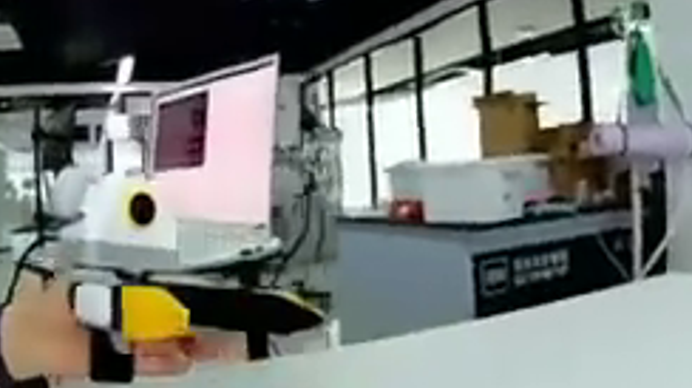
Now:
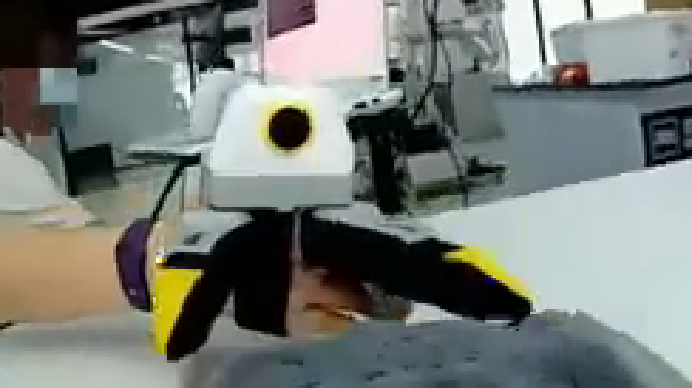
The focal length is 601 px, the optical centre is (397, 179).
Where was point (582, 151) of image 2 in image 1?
[414, 284]
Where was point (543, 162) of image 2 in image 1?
[375, 297]
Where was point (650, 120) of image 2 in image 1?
[482, 259]
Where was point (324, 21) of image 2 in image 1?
[212, 164]
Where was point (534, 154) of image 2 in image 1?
[366, 287]
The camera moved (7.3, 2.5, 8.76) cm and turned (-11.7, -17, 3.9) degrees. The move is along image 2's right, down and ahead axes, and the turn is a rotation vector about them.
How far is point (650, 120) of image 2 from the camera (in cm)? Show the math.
In image 1: (482, 259)
Lens distortion: too large to triangulate
Estimated depth ≈ 198.8 cm
